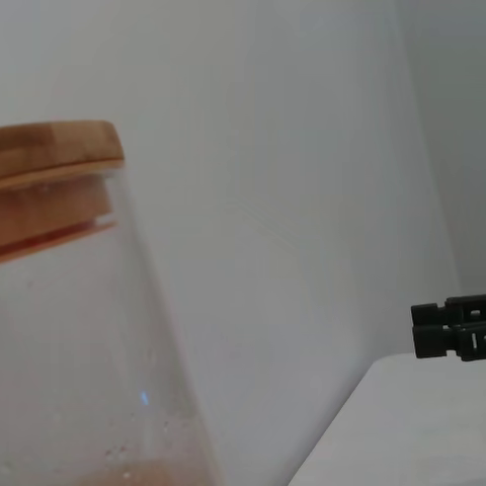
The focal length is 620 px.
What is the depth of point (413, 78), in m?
0.998
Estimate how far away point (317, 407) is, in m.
0.655
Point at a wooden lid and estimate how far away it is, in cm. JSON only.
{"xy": [37, 152], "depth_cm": 16.5}
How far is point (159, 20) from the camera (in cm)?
50.2
